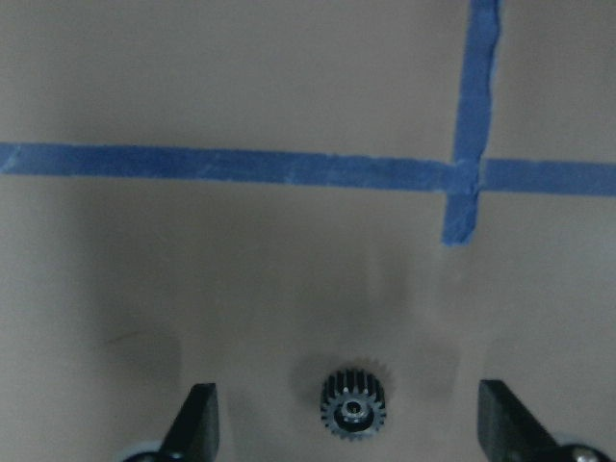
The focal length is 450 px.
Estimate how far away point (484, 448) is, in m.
0.142
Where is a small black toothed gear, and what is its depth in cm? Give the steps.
Location: (353, 413)
Edge pixels: (349, 370), (355, 439)
Size in the image = sqrt((355 - 349)^2 + (439 - 370)^2) = 69 px
Physical size: about 2.4 cm
Distance = focal length * physical size / size in the image = 450 * 2.4 / 69 = 15.7 cm
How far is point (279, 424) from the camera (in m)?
0.162
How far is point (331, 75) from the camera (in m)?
0.127
